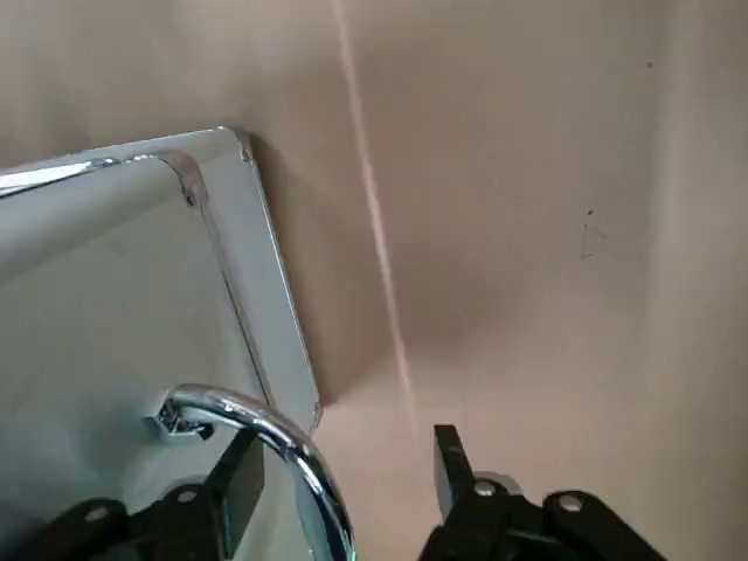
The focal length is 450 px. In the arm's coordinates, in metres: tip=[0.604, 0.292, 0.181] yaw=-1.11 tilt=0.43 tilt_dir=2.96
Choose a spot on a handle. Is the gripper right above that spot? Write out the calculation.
Handle: pixel (263, 433)
Where the gripper would land: (430, 252)
Error right in the picture ≈ -0.022 m
Error up in the picture ≈ 0.013 m (measured in the arm's xy plane; from this camera angle, the point appears below the landing spot)
Picture right, in the arm's axes = (cos(yaw), sin(yaw)) = (cos(-1.11), sin(-1.11)) = (0.445, -0.896)
Picture up, in the arm's axes = (-sin(yaw), cos(yaw)) = (0.896, 0.445)
Move = error right * picture right + error up * picture up = -0.022 * (0.445, -0.896) + 0.013 * (0.896, 0.445) = (0.002, 0.025) m
New position = tip + move = (0.604, 0.292) + (0.002, 0.025) = (0.606, 0.317) m
Length of the move = sqrt(0.002^2 + 0.025^2) = 0.025 m
Lined up (within 0.02 m)? 0.025 >= 0.02, so no
